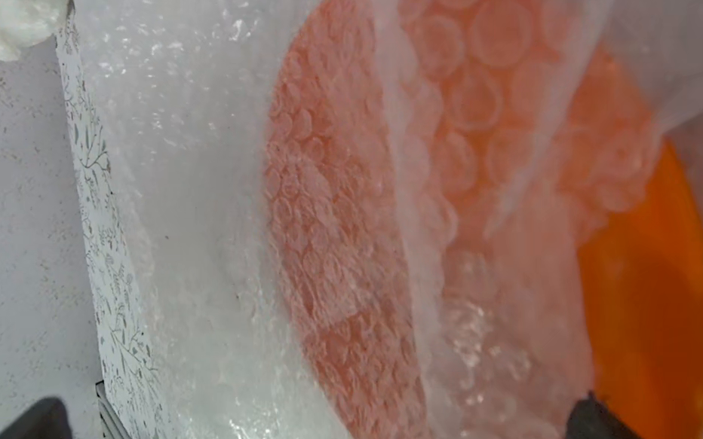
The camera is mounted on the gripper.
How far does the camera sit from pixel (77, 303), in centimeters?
Estimated at 74.9 cm.
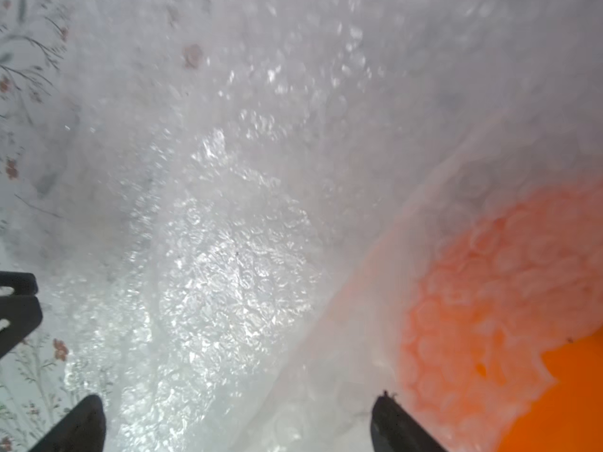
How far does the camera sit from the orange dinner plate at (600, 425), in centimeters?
Estimated at 16.6 cm.
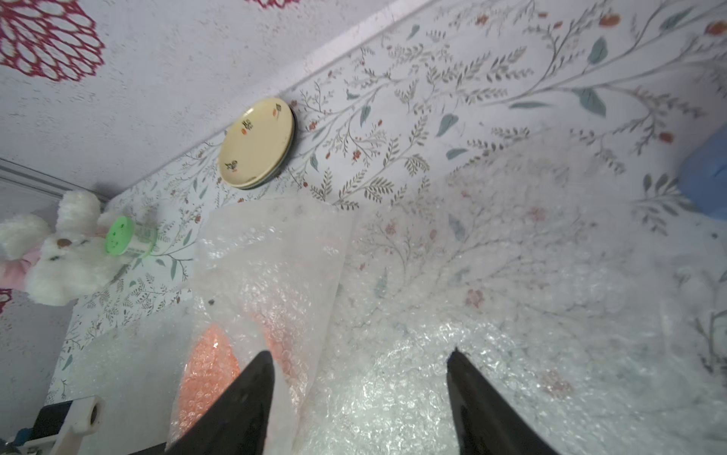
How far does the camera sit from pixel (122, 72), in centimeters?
Estimated at 43.8 cm.
